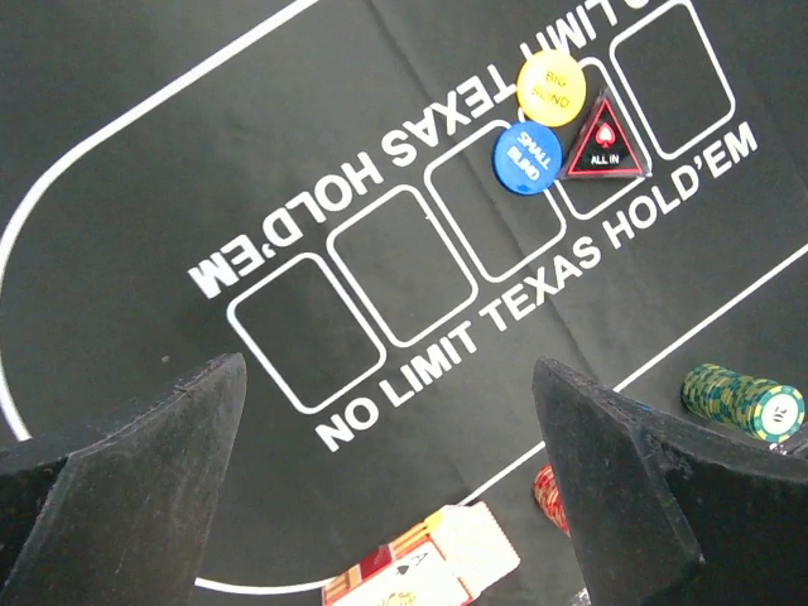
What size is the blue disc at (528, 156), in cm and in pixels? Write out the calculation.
True span ≈ 4.9 cm
Edge pixels: (528, 121), (528, 195)
Span in the image = 195 - 121 = 74 px
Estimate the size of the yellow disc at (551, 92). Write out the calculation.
True span ≈ 4.9 cm
Edge pixels: (551, 51), (551, 126)
Span in the image = 126 - 51 = 75 px
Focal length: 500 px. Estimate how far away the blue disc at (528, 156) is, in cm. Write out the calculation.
Distance from the camera = focal length × true span / span in the image = 500 × 4.9 / 74 = 33.1 cm
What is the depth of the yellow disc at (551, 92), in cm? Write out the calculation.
Distance from the camera = focal length × true span / span in the image = 500 × 4.9 / 75 = 32.7 cm
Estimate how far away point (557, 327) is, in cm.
36.3
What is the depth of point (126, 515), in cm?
8.6
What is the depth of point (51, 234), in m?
0.299
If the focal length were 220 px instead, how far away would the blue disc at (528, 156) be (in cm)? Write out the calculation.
Distance from the camera = focal length × true span / span in the image = 220 × 4.9 / 74 = 14.6 cm
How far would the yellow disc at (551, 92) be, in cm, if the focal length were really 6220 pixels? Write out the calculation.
Distance from the camera = focal length × true span / span in the image = 6220 × 4.9 / 75 = 406.4 cm
